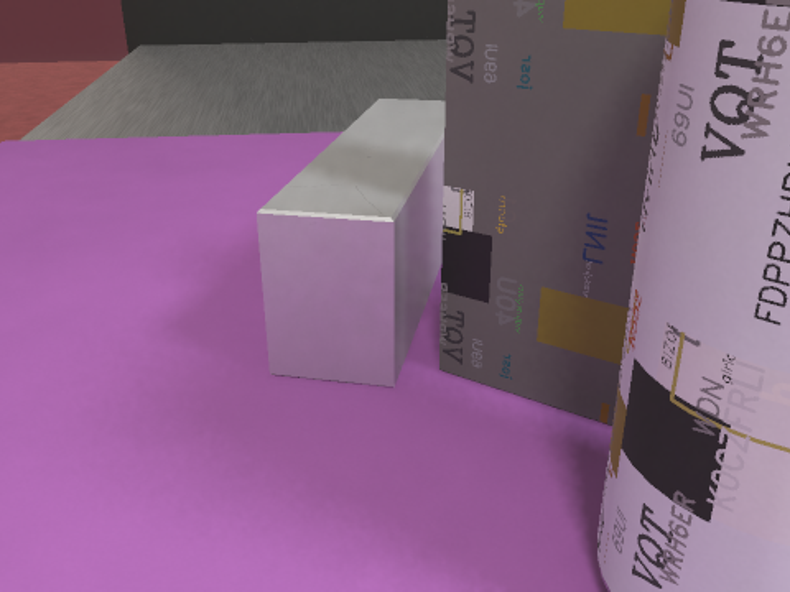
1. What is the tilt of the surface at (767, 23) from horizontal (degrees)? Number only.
90
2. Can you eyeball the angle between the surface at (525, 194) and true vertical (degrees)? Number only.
0
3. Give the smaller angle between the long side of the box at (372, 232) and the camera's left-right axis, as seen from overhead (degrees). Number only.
79
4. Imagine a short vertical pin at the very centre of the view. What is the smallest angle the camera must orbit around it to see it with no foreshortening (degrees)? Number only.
25
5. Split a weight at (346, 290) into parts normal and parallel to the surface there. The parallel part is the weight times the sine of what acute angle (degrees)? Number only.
90
